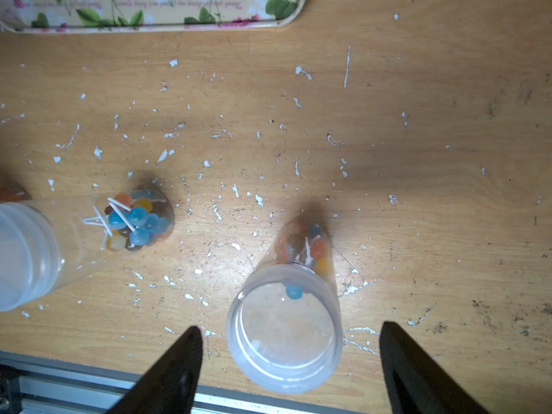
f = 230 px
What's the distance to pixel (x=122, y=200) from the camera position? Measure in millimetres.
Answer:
206 millimetres
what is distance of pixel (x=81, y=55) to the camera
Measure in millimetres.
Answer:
237 millimetres
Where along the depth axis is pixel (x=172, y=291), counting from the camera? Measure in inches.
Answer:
10.0 inches
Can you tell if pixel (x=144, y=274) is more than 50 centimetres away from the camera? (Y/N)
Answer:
N
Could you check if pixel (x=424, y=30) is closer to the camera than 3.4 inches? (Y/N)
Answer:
N
